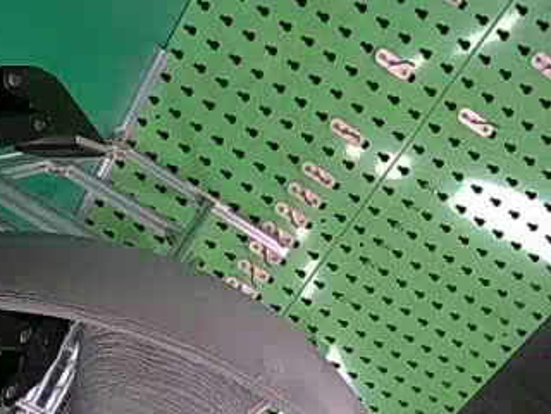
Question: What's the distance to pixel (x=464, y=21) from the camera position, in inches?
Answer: 27.3 in

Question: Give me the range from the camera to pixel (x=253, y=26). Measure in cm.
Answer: 68.7 cm

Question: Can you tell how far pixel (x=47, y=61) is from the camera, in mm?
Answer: 397 mm

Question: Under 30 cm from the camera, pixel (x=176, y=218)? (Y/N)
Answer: N

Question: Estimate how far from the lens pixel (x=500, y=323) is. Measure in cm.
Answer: 84.6 cm

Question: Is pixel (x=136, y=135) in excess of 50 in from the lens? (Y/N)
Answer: N

